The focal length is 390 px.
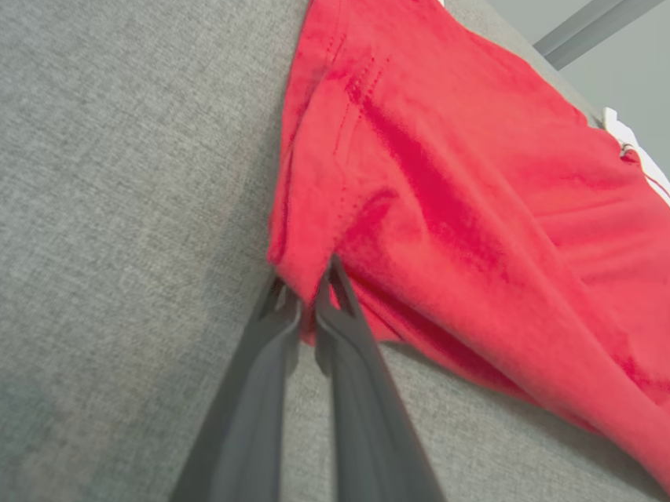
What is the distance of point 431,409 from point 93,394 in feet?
0.330

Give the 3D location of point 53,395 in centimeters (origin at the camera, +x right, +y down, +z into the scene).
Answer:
(-6.1, 3.2, 7.8)

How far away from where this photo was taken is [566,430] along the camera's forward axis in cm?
16.4

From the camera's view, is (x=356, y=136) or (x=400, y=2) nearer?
(x=356, y=136)

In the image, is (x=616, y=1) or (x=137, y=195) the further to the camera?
(x=616, y=1)

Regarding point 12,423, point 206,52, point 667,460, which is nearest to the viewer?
point 12,423

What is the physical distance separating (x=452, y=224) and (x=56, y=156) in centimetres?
12.4

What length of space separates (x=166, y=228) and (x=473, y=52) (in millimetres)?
193

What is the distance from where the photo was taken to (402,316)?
5.09 inches

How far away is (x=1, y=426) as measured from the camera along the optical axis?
7.2cm

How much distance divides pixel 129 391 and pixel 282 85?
11.0 cm

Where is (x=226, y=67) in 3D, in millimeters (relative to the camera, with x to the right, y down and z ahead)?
(-36, -62, 124)

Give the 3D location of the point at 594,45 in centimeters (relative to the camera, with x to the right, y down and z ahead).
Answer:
(40.2, -32.0, 61.0)

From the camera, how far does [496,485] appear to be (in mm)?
136

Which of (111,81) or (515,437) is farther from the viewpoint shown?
(515,437)

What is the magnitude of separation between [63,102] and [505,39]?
282 mm

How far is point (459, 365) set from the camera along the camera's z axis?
137 millimetres

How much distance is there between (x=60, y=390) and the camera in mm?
79

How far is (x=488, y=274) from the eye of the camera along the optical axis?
140 millimetres

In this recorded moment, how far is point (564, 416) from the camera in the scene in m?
0.156

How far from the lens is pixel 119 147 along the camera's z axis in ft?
0.321

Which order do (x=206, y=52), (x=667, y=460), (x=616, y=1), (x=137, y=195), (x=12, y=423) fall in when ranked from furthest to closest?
(x=616, y=1)
(x=667, y=460)
(x=206, y=52)
(x=137, y=195)
(x=12, y=423)

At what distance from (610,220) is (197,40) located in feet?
0.743
